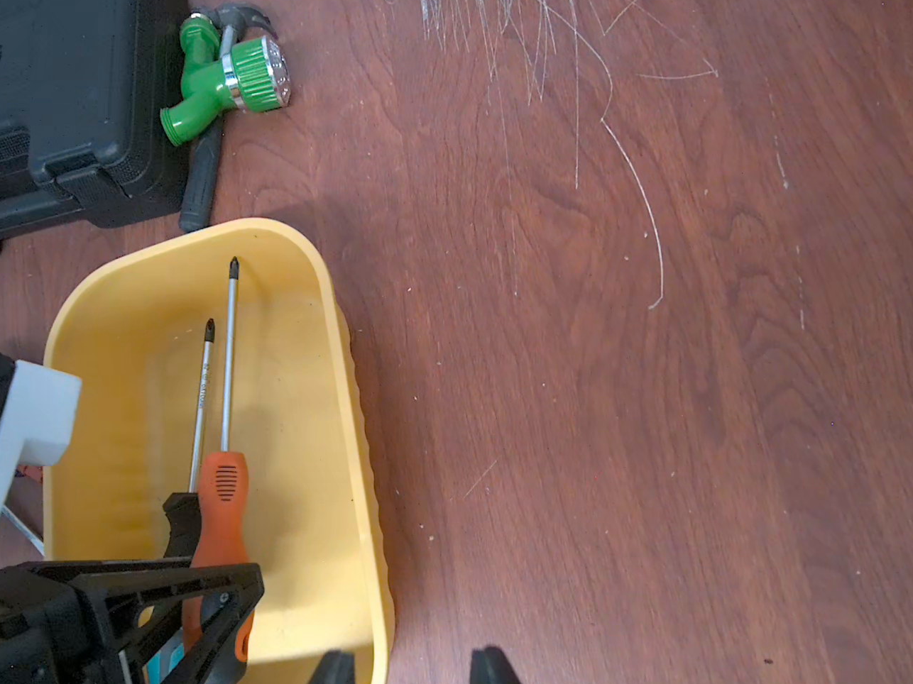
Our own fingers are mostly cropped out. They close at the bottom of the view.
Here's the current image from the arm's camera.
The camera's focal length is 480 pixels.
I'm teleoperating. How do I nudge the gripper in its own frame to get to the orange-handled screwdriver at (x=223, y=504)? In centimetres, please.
The fingertips will meet the orange-handled screwdriver at (x=223, y=504) after a gripper-frame move of 10.3 cm left, 6.6 cm down and 13.9 cm forward.
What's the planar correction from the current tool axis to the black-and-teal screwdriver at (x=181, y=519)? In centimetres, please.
Aligning the claw with the black-and-teal screwdriver at (x=181, y=519) in the gripper frame takes 13.3 cm left and 8.2 cm down.
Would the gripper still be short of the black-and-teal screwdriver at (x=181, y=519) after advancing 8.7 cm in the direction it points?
yes
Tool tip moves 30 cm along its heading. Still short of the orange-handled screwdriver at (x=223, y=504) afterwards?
no
